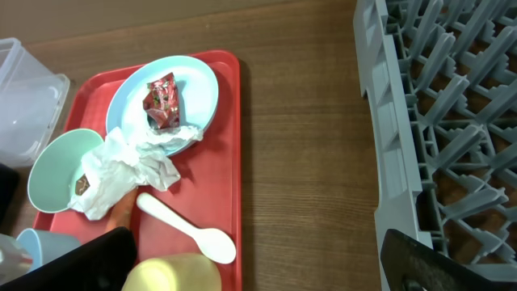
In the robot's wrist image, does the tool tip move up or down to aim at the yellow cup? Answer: down
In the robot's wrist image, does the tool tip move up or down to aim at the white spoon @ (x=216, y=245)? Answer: down
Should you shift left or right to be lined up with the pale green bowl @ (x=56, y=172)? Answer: left
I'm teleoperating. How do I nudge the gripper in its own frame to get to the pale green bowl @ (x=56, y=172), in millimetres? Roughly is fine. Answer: 291 left, 122 down, 252 forward
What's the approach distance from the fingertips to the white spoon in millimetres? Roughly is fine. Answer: 149
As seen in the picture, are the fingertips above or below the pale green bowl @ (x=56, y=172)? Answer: below
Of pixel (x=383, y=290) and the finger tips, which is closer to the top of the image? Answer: the finger tips
